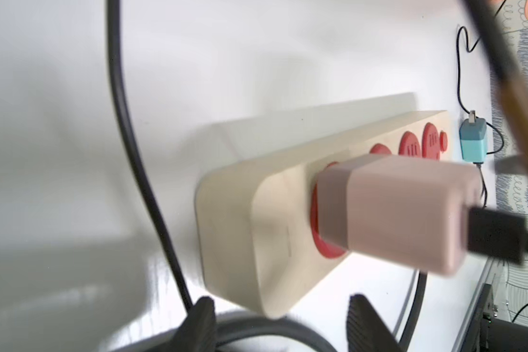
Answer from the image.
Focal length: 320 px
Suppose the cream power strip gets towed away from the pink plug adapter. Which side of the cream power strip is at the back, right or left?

right

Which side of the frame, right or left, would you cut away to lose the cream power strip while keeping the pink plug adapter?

left

